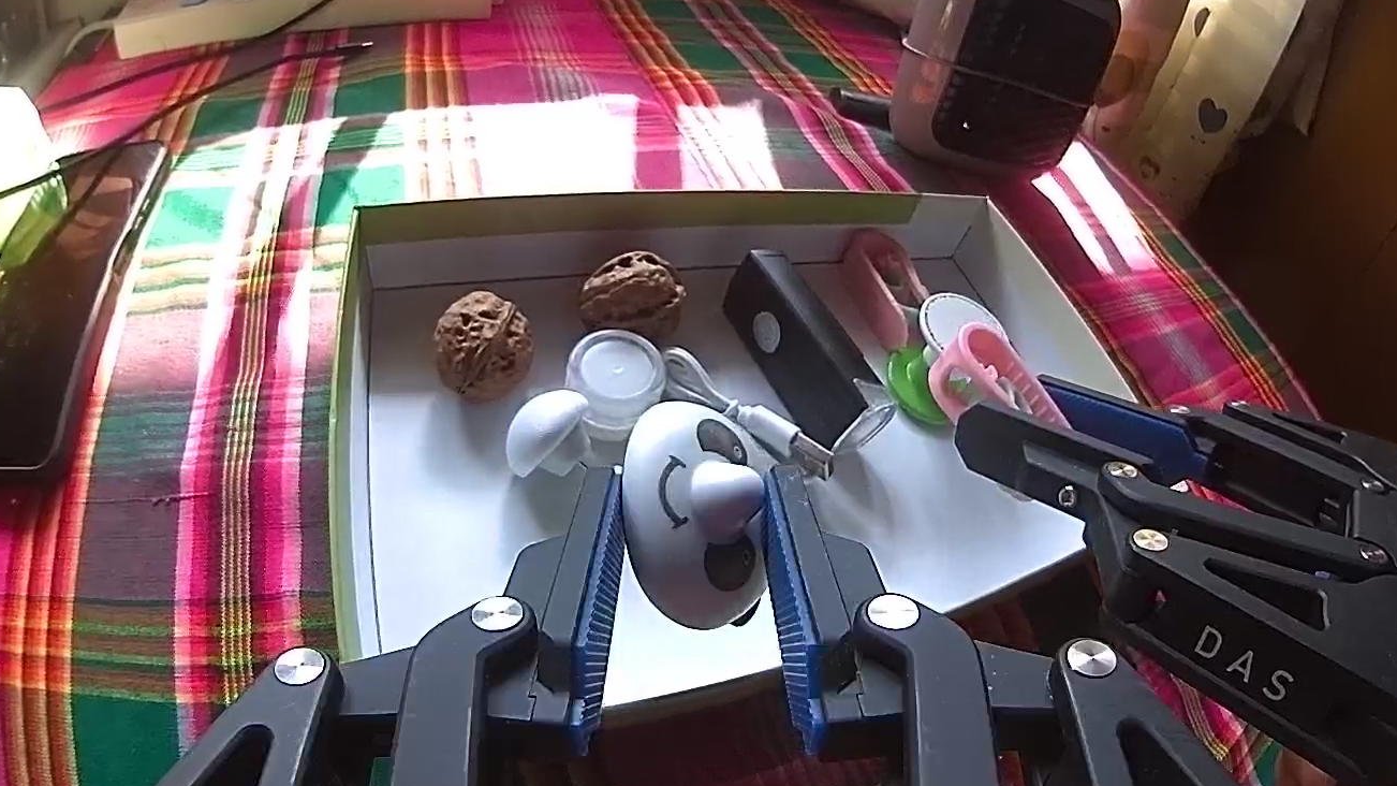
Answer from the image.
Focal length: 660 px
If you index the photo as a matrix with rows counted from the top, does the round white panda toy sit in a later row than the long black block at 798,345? yes
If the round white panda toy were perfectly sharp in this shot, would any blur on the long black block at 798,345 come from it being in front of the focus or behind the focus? behind the focus
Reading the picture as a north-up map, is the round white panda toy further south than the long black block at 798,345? yes
